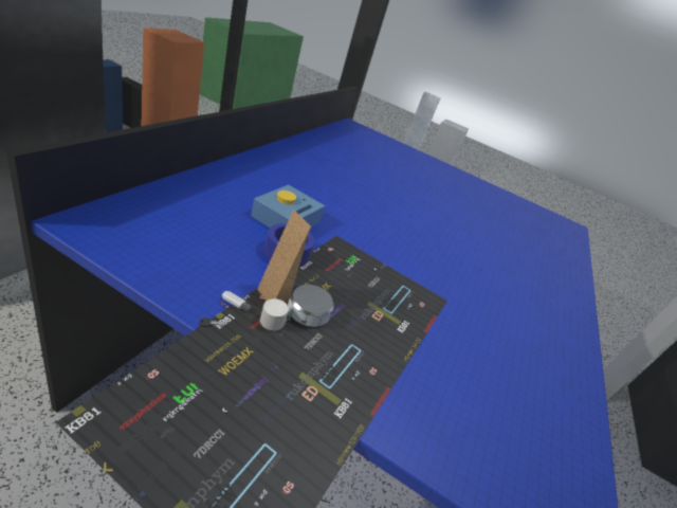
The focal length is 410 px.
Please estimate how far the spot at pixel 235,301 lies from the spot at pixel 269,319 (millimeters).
77

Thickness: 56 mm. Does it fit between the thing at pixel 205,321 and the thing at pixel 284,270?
Yes

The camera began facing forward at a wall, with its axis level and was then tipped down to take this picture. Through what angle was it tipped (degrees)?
33

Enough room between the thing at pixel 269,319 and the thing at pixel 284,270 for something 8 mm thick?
Yes

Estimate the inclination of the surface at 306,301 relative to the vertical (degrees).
90

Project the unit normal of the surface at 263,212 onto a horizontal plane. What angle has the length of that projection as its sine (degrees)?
89

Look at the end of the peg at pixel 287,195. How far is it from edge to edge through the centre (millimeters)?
46

